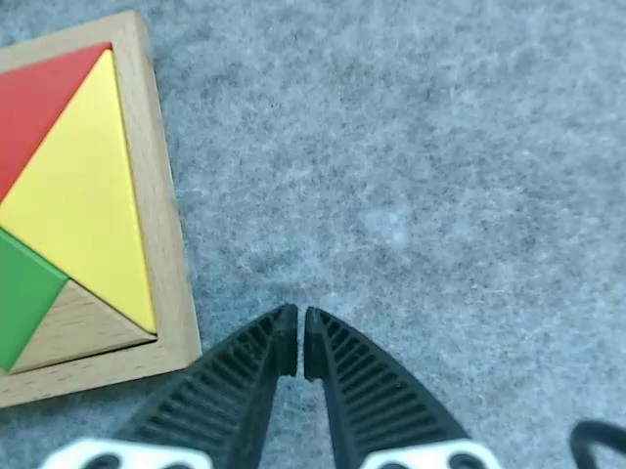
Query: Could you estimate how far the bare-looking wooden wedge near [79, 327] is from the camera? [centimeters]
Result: Around 13.5 centimeters.
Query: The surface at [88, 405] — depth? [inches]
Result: Its depth is about 5.6 inches.
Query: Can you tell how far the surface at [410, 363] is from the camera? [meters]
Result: Roughly 0.134 meters.
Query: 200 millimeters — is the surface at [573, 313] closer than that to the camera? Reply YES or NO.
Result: YES
